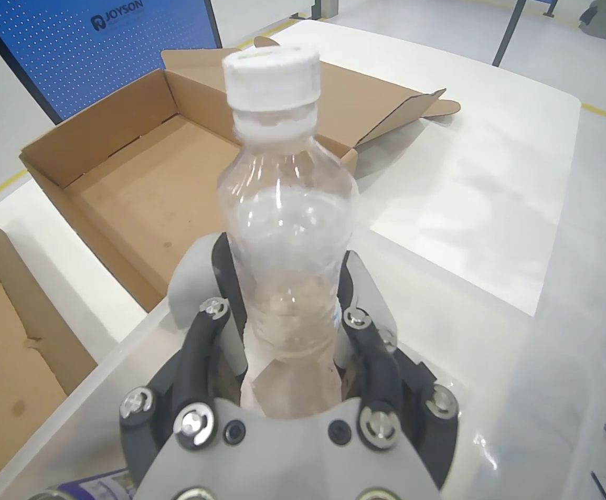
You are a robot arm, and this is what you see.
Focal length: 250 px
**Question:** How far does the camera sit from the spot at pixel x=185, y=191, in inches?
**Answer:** About 12 in.

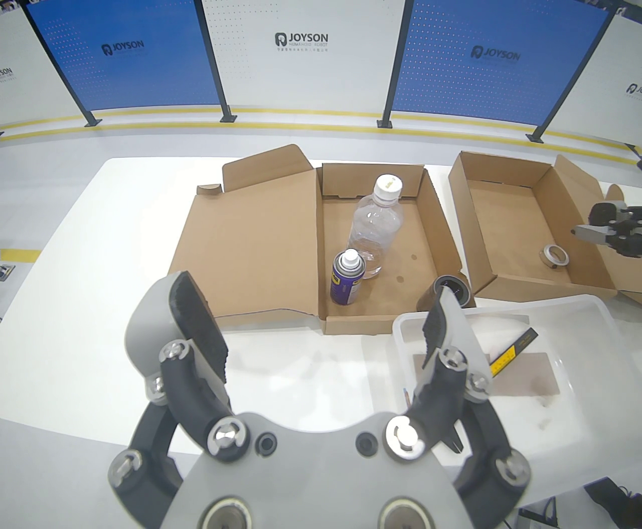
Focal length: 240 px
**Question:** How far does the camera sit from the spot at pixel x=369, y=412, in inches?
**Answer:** About 13 in.

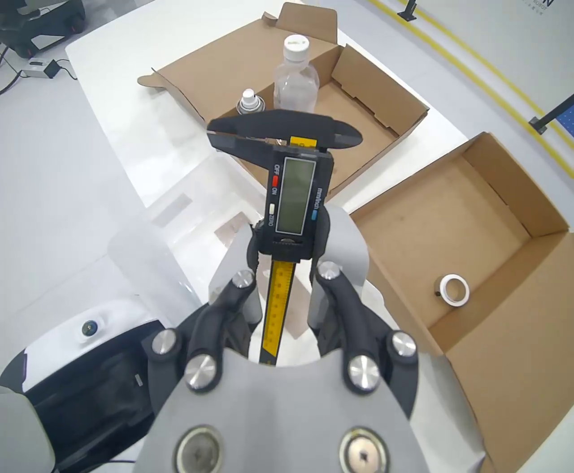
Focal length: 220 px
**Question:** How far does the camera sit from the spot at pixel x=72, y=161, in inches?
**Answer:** About 47 in.

